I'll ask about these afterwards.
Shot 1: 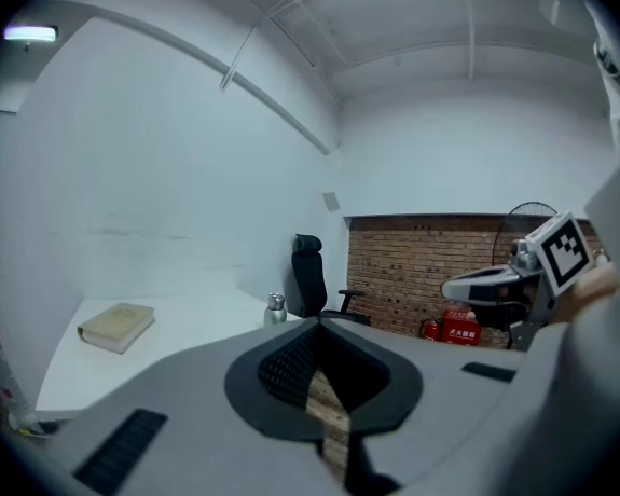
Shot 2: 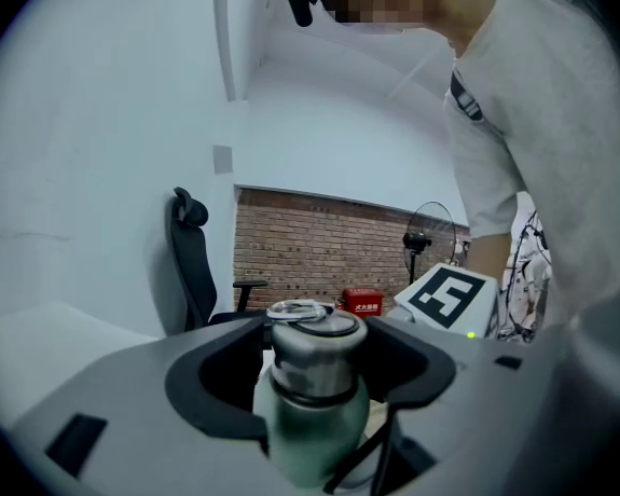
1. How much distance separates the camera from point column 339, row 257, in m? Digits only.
1.70
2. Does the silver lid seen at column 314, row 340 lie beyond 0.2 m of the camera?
no
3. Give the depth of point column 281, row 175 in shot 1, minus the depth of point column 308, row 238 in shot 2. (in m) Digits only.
-0.37
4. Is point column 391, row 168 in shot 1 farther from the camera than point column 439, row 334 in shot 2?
yes
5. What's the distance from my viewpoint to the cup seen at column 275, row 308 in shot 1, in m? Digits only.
0.51
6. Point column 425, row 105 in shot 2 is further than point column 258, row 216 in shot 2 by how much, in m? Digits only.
0.37
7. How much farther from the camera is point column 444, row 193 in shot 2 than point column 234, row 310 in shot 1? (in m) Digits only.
1.23
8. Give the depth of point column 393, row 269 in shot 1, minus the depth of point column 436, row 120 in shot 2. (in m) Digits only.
-0.31
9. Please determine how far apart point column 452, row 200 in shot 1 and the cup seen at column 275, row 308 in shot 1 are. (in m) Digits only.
1.69
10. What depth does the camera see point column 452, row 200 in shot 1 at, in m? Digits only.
1.16
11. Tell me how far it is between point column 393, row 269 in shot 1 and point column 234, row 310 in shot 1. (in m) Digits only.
1.55
